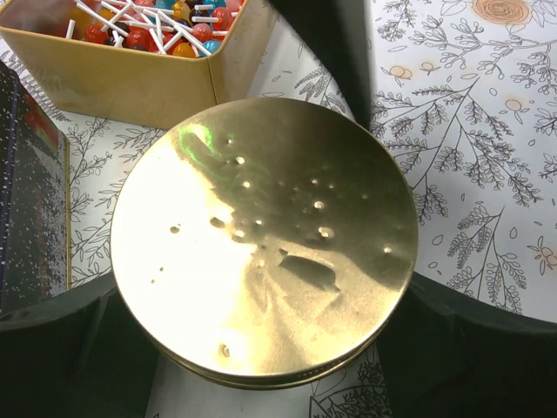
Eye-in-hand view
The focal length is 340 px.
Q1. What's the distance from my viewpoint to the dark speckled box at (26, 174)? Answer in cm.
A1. 13.6 centimeters

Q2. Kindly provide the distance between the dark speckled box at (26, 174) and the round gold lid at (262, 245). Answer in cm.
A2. 11.1 centimeters

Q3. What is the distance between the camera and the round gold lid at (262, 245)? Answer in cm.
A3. 8.6 centimeters

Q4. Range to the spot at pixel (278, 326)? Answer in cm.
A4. 7.7 centimeters

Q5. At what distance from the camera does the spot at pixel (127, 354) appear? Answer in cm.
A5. 10.0 centimeters

